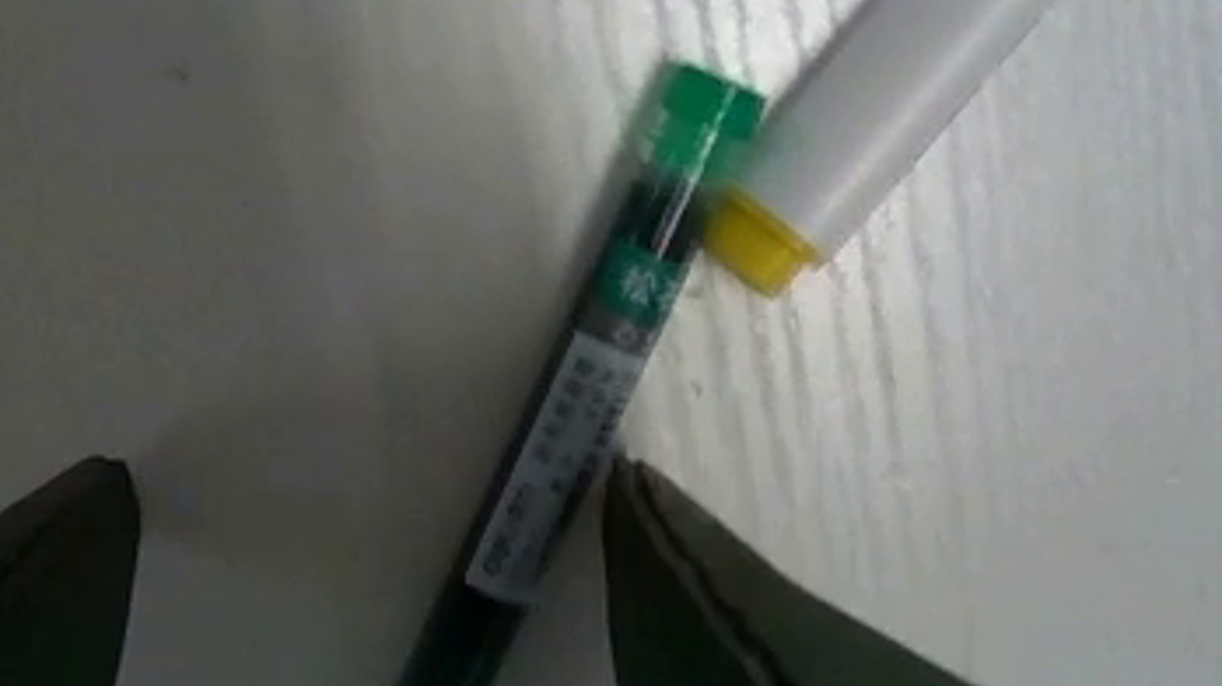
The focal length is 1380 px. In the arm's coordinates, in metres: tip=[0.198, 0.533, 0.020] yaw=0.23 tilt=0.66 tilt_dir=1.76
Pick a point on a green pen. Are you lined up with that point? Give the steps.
Green pen: pixel (537, 491)
Where the gripper would land, going straight down: (367, 488)
Offset right in the picture ≈ 0.018 m
Offset up in the picture ≈ 0.001 m
Picture right, in the arm's axes = (cos(yaw), sin(yaw)) = (cos(0.23), sin(0.23)) = (0.974, 0.228)
Picture up, in the arm's axes = (-sin(yaw), cos(yaw)) = (-0.228, 0.974)
Move = offset right × picture right + offset up × picture up = 0.018 × (0.974, 0.228) + 0.001 × (-0.228, 0.974) = (0.017, 0.005) m
New position = tip + move = (0.198, 0.533) + (0.017, 0.005) = (0.215, 0.538) m
Length of the move = √(0.017² + 0.005²) = 0.018 m
Lined up (within 0.02 m)? 0.018 < 0.02, so yes
